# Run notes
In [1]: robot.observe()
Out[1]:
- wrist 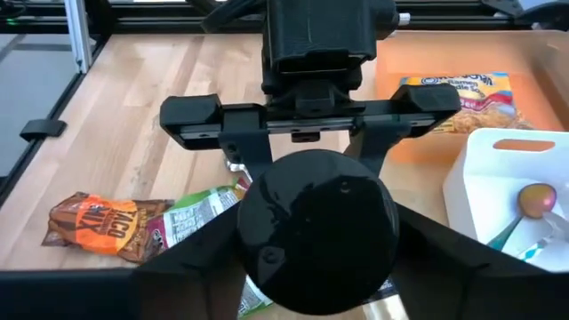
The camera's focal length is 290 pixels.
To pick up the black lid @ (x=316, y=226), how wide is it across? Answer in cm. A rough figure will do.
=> 4
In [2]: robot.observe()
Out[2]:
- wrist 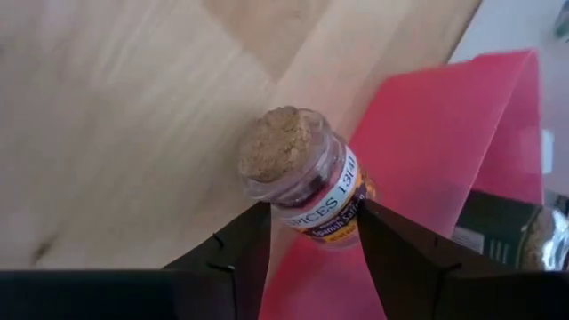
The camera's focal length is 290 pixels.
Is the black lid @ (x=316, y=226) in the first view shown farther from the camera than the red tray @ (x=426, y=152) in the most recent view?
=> No
